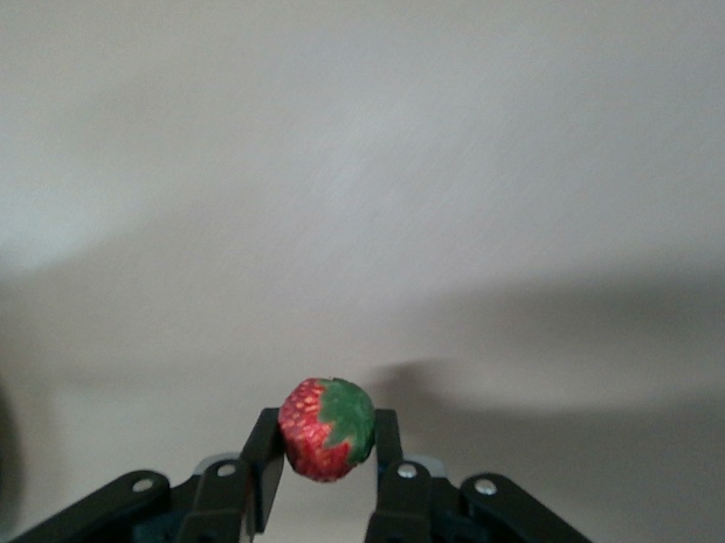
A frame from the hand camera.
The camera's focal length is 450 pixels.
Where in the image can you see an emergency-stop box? not in view
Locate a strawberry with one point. (325, 429)
